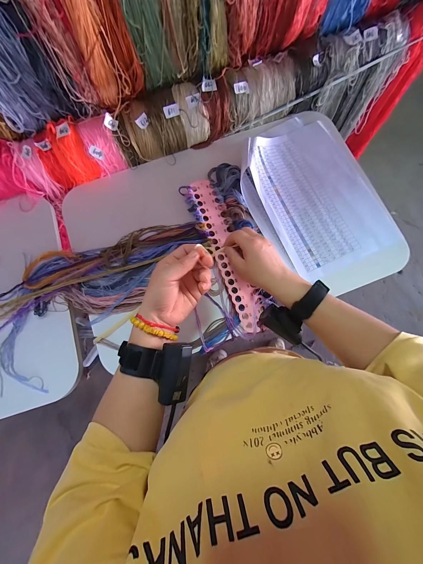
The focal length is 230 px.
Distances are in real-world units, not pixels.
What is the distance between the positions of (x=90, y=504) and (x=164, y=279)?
0.736 feet

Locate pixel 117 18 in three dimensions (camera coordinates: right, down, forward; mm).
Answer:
(-129, -360, 311)

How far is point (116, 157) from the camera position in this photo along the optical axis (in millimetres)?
427

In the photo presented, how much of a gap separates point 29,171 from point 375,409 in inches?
22.98

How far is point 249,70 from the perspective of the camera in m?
0.41

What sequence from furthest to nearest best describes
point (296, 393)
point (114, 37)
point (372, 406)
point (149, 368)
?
1. point (114, 37)
2. point (149, 368)
3. point (296, 393)
4. point (372, 406)

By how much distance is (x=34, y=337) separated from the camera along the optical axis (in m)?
0.38

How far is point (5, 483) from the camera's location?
1.16 metres

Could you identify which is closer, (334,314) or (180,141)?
(334,314)

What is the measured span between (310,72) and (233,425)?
1.928ft

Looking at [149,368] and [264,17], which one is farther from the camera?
[264,17]

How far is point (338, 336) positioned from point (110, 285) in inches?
14.17

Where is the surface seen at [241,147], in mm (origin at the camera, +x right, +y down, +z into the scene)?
(59, -260, 441)

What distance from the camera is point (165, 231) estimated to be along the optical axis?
423 mm

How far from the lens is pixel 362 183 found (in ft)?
1.47

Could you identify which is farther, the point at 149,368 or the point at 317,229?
the point at 317,229

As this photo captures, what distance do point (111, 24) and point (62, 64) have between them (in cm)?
8.8

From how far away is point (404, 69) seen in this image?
0.47 metres

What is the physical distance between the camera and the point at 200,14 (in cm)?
32.5

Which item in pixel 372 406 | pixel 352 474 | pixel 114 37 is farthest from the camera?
pixel 114 37

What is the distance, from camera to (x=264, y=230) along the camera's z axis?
0.43 metres

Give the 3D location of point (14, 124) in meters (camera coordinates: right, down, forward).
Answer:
(-0.322, -0.257, 0.371)

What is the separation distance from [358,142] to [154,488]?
2.772 feet
